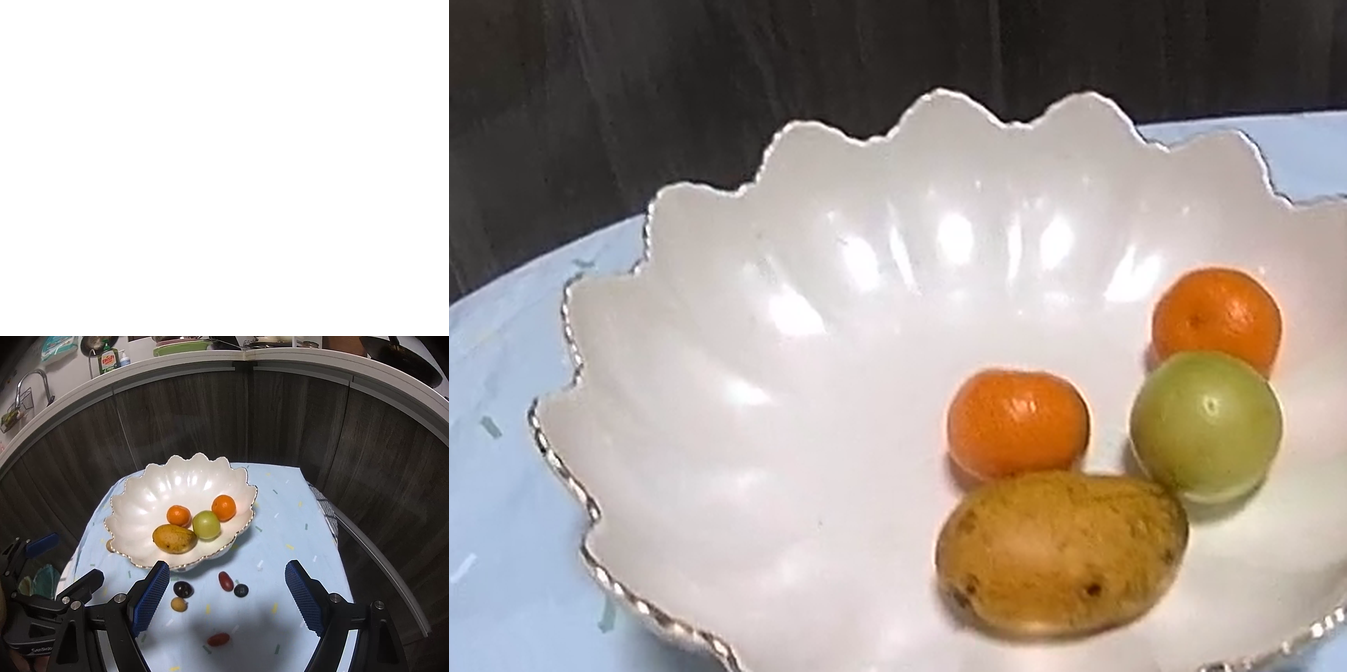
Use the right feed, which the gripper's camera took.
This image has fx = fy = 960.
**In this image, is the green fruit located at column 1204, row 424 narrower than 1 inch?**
no

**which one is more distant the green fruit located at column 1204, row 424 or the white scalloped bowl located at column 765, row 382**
It's the white scalloped bowl.

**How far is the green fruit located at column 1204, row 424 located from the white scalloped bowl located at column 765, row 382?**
0.163 metres or so.

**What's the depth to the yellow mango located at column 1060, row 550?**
The depth is 0.258 metres.

